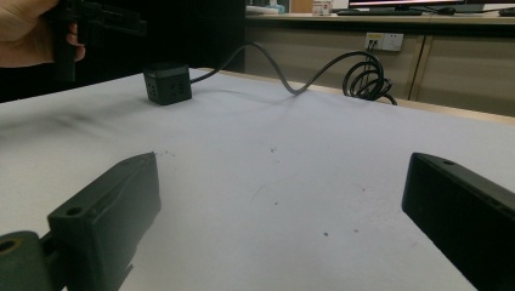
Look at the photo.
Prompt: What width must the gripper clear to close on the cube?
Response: 7 cm

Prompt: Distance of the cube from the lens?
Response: About 41 cm from the camera.

